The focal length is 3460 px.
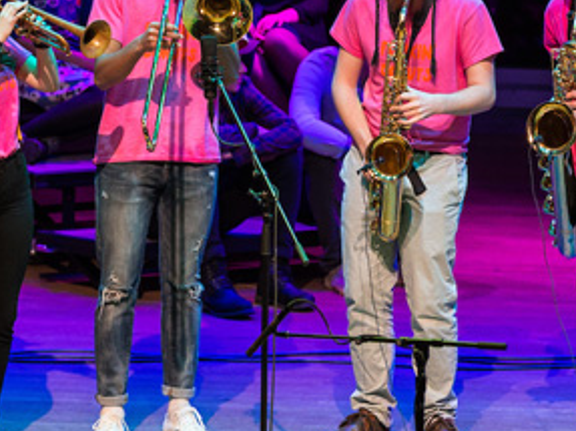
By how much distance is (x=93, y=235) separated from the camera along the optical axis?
55.1ft

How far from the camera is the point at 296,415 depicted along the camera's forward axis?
1243 cm

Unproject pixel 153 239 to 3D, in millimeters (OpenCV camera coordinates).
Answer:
(-682, 122, 17520)

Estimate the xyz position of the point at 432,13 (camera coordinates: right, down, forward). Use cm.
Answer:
(47, -66, 1125)

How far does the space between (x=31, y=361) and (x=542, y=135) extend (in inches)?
147

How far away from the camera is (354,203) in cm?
1145

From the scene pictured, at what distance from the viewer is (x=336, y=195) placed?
17.1 meters

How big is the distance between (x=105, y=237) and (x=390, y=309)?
3.36ft

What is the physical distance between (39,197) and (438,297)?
1004 cm

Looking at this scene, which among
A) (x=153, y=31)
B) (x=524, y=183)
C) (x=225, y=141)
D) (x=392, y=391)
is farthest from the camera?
(x=524, y=183)

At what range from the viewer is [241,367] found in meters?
13.9

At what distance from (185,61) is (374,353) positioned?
3.87 feet

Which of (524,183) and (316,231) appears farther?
(524,183)

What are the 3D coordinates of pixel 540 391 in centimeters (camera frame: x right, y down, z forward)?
(96, 67, 1319)

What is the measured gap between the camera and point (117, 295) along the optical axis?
11397mm

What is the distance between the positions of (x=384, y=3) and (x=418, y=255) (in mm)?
838

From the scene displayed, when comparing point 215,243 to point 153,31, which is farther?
point 215,243

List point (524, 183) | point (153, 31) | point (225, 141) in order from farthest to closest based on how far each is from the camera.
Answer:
point (524, 183) > point (225, 141) > point (153, 31)

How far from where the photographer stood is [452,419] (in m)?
11.6

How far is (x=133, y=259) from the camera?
11.4 metres

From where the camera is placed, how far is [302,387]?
43.7 ft

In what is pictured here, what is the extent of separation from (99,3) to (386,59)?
99 cm
